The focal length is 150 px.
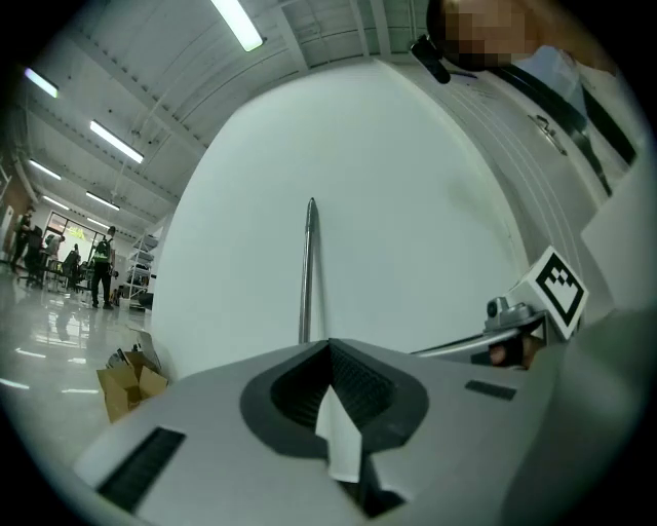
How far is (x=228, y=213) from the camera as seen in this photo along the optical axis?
1.746 feet

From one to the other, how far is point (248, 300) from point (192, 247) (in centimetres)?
43.3

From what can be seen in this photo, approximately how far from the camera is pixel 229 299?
0.429 metres

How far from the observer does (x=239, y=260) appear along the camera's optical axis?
0.454 meters

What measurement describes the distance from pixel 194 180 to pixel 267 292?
103.1 centimetres

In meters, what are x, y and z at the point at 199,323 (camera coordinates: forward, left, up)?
(0.441, 0.468, -0.218)

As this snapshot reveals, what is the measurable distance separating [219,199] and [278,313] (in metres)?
0.591

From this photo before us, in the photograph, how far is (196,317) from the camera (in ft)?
1.474

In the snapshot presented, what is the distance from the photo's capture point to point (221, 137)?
891 millimetres

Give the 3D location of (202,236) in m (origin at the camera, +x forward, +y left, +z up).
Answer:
(0.543, 0.536, 0.109)

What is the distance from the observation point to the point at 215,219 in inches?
21.57

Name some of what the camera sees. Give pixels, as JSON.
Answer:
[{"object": "handle", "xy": [306, 272]}]

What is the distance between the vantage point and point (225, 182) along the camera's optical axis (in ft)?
2.016

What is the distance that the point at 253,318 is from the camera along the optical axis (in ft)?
1.290
